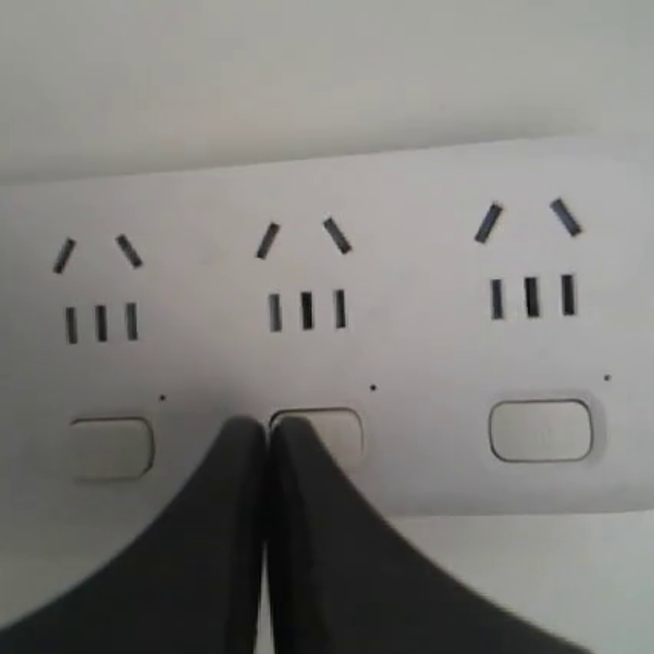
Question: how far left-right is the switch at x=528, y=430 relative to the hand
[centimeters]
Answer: My estimate is 5 centimeters to the right.

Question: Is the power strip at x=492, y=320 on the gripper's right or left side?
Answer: Looks like right.

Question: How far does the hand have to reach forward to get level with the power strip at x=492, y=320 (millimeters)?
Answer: Approx. 31 millimeters.

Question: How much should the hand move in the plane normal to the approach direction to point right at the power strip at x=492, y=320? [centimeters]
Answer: Move the gripper 4 centimeters to the right and 2 centimeters up.

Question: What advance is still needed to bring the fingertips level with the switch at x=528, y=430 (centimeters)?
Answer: 2 centimeters in the pointing direction.

